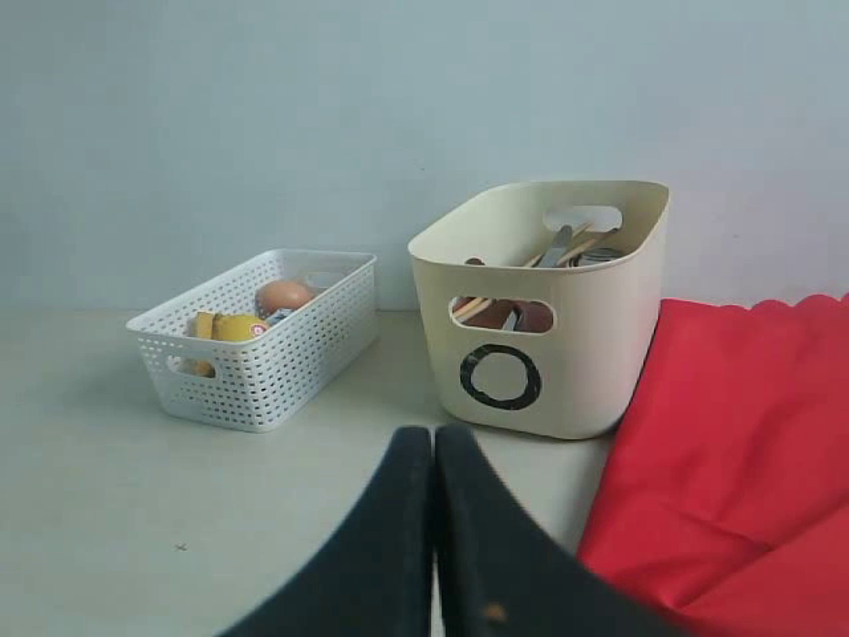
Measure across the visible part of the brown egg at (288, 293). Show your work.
True size ≈ 5.6 cm
Opposite edges: (257, 300), (308, 290)
Apparent size = √((308 − 257)² + (300 − 290)²) = 52 px
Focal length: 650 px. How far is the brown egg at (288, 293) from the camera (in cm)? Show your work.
Distance from the camera = focal length × true size ÷ apparent size = 650 × 5.6 ÷ 52 = 70.0 cm
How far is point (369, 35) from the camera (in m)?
0.656
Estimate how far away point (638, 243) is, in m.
0.620
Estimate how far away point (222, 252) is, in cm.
81.7
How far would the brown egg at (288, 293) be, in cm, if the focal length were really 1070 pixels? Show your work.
Distance from the camera = focal length × true size ÷ apparent size = 1070 × 5.6 ÷ 52 = 115.2 cm
